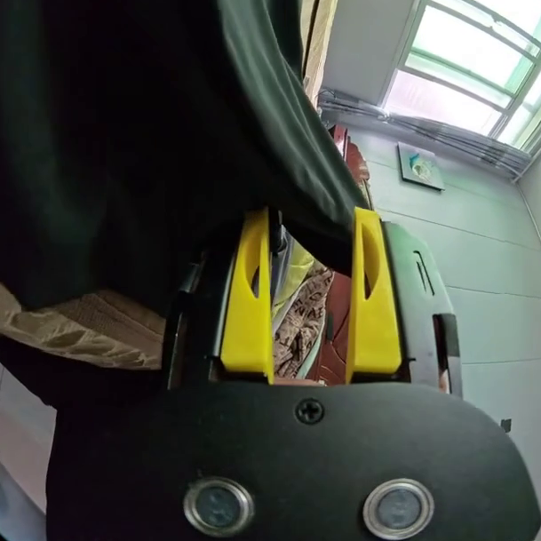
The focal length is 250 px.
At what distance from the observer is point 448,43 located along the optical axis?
166.6 centimetres

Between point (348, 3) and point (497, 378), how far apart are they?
4396 mm

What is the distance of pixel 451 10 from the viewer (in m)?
1.273

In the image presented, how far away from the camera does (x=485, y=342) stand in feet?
6.337

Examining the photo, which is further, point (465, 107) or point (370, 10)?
point (465, 107)

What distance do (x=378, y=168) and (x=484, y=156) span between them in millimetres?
2063

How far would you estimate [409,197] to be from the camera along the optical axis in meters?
2.606

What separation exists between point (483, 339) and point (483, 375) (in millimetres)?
371

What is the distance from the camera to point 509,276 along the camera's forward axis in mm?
2194

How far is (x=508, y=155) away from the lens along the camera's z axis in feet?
8.296

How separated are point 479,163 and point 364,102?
2203mm

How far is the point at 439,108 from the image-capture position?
251.1 centimetres

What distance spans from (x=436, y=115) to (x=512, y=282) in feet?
8.436

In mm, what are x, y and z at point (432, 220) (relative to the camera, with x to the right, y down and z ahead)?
(1878, -518, 2488)

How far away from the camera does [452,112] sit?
247.4 cm

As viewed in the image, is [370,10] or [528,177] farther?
[528,177]

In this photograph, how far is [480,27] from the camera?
129.0 centimetres

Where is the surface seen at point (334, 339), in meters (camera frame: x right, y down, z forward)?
(0.451, 0.517, 1.785)

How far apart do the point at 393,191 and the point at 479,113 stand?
204.2 cm

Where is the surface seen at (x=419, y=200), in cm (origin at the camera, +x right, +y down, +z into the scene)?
(180.2, -79.7, 259.3)
